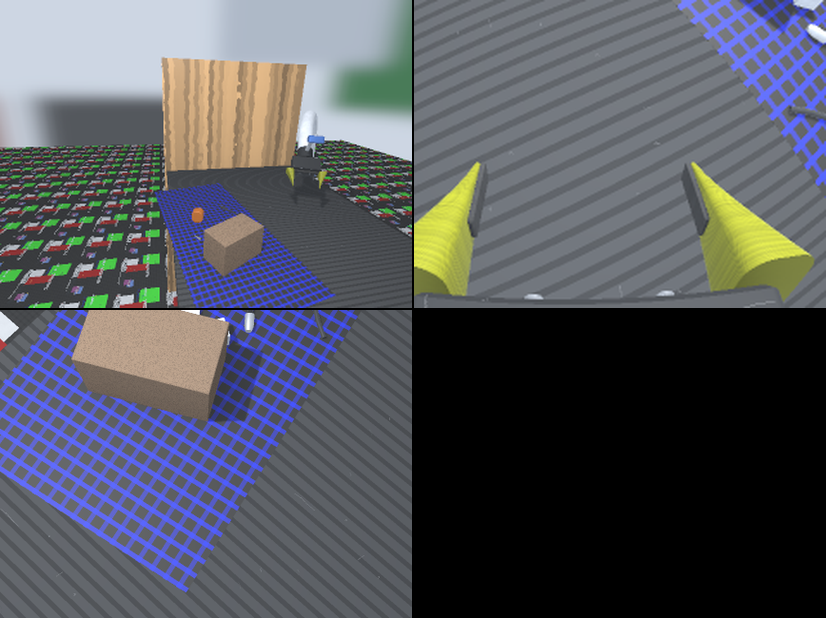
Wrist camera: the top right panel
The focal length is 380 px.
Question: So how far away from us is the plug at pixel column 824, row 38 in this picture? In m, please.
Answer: 0.32 m

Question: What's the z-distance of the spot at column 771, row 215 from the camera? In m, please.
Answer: 0.29 m

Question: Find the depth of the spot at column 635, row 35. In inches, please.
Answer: 12 in

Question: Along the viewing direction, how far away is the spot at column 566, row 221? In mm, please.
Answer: 262 mm

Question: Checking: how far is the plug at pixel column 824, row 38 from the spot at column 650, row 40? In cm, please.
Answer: 17 cm

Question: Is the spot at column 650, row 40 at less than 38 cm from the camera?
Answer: yes

